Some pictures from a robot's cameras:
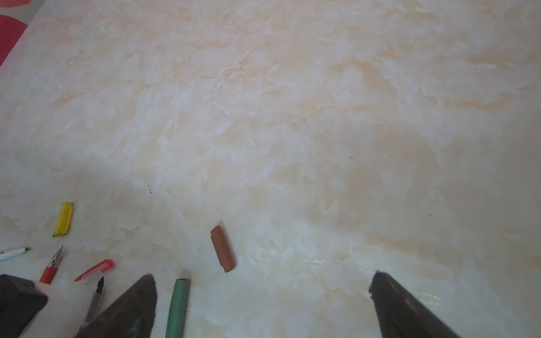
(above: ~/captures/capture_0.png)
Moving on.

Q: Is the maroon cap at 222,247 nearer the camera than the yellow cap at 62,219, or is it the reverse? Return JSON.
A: {"answer": "maroon cap"}
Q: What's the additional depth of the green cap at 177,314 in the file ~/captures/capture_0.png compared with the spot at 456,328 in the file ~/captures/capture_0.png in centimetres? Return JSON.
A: {"answer_cm": 3.8}
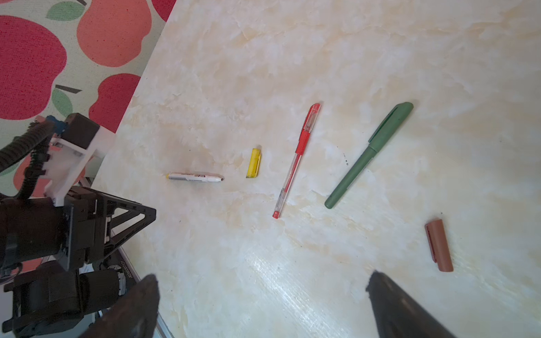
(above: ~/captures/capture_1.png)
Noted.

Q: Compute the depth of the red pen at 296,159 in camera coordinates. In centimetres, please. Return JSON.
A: {"answer_cm": 30.7}
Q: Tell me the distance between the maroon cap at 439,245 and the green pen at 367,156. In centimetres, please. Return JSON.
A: {"answer_cm": 10.0}
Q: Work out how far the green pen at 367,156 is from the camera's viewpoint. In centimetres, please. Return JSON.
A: {"answer_cm": 26.2}
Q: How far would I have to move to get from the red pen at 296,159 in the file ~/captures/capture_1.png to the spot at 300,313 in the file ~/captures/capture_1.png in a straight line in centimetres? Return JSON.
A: {"answer_cm": 17.1}
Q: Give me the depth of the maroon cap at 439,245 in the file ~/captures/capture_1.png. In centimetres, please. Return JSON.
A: {"answer_cm": 22.1}
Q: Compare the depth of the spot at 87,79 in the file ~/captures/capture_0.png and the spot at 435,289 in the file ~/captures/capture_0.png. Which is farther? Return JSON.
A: {"answer": "spot at 87,79 in the file ~/captures/capture_0.png"}
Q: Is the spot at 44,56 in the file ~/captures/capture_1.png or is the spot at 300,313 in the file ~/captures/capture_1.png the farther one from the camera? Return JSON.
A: {"answer": "spot at 44,56 in the file ~/captures/capture_1.png"}
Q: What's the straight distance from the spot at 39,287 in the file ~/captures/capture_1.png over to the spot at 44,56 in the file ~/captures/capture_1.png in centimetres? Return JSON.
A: {"answer_cm": 40.7}
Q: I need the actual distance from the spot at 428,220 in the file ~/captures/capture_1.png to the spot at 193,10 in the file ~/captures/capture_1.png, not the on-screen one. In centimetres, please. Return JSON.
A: {"answer_cm": 54.1}
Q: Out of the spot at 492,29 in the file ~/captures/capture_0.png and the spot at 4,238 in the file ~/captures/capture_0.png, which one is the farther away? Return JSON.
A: {"answer": "spot at 4,238 in the file ~/captures/capture_0.png"}
